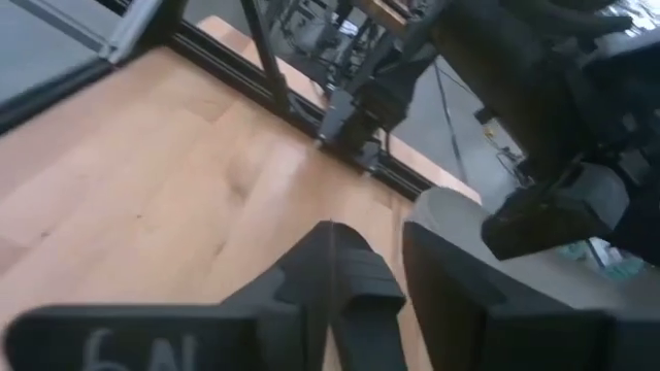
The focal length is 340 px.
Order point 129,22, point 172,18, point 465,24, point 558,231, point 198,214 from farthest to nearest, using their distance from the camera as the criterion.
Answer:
point 172,18 → point 129,22 → point 198,214 → point 465,24 → point 558,231

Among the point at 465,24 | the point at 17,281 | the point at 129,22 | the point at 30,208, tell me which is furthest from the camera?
the point at 129,22

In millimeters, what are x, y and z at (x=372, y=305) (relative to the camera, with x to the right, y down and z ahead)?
(50, 138, 382)

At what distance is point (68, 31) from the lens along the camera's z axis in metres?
0.417

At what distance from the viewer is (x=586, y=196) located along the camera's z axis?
0.132m

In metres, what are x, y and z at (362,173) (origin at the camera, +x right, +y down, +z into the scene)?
(0.060, -0.020, 0.612)

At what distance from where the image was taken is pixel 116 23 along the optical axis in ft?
1.505

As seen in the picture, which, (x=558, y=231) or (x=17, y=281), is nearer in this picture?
(x=558, y=231)

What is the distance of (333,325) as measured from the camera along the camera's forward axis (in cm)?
37.6

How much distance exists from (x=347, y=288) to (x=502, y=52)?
10.74 inches

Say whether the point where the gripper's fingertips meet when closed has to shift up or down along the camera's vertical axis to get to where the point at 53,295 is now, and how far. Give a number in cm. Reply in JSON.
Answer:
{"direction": "down", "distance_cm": 6.9}

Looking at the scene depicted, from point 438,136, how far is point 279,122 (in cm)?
290.3

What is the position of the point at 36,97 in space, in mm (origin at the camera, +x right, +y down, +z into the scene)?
(-304, -91, 345)

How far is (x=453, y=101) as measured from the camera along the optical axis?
4052mm

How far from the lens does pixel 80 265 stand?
0.285 meters

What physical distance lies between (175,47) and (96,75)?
0.144 metres

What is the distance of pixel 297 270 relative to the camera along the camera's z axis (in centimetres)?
7.3

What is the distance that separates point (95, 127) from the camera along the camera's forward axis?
0.369 metres

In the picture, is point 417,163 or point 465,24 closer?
point 465,24

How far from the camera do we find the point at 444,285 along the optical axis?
7.4cm

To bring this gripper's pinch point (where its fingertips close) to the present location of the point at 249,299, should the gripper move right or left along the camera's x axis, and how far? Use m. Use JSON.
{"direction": "left", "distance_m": 0.025}

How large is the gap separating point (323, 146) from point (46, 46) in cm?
39.0

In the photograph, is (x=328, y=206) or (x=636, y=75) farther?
(x=328, y=206)

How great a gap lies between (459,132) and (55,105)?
145.67 inches

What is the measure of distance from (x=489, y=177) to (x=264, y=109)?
3.236 meters

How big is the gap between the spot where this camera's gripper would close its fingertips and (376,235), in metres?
0.432

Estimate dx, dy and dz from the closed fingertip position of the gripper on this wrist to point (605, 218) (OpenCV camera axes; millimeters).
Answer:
(97, -5, 20)
